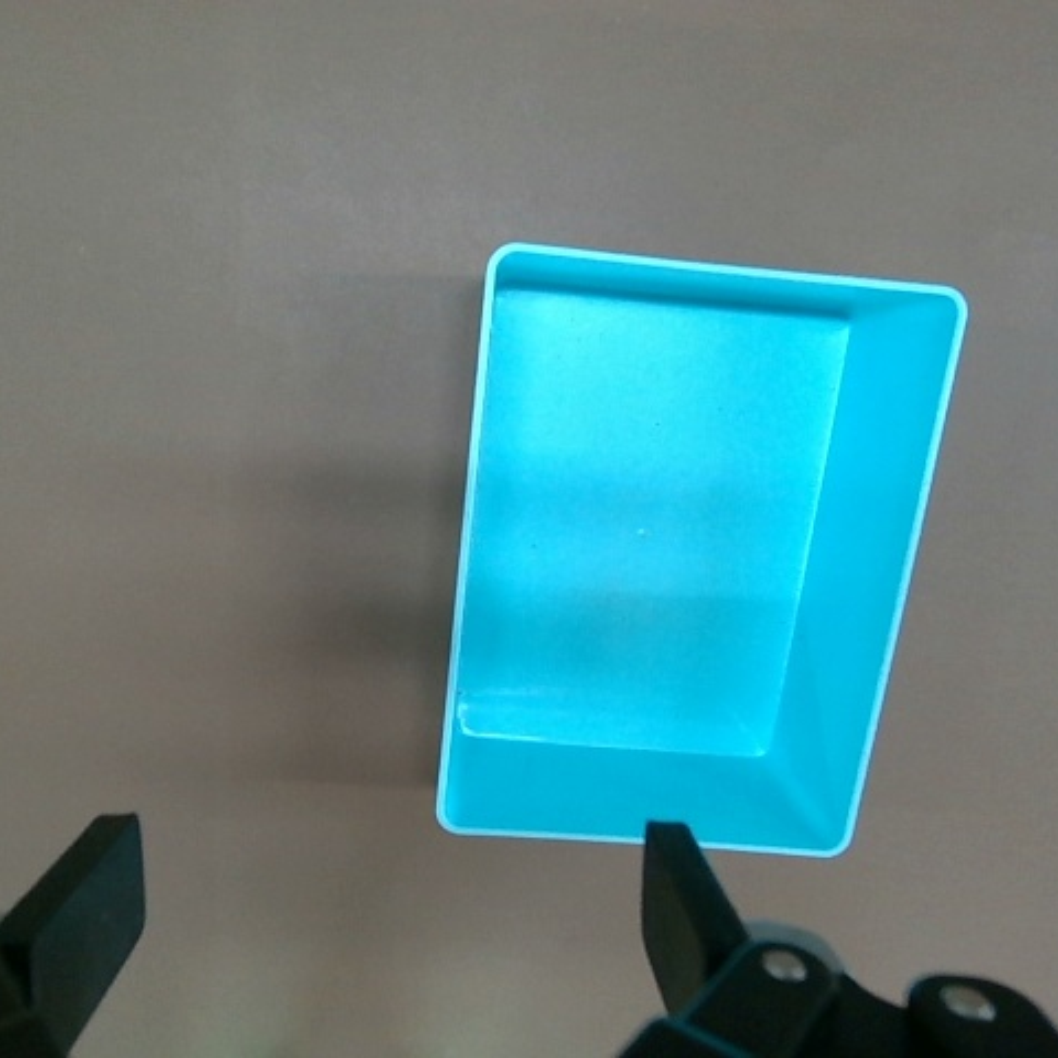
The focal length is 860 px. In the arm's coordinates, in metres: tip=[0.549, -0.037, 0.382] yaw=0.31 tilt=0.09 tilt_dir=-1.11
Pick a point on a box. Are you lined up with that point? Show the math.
Box: at (893, 554)
Spot straight below the gripper: (426, 506)
Gap right in the picture ≈ 0.255 m
Gap up in the picture ≈ -0.014 m
Picture right, in the arm's axes = (cos(yaw), sin(yaw)) = (cos(0.31), sin(0.31)) = (0.952, 0.305)
Picture up, in the arm's axes = (-sin(yaw), cos(yaw)) = (-0.305, 0.952)
Move = gap right · picture right + gap up · picture up = 0.255 · (0.952, 0.305) + (-0.014) · (-0.305, 0.952) = (0.247, 0.064) m
Goal = tip + move = (0.549, -0.037) + (0.247, 0.064) = (0.796, 0.027) m
Distance to move = √(0.247² + 0.064²) = 0.255 m
Lined up (within 0.02 m)? 0.255 ≥ 0.02, so no
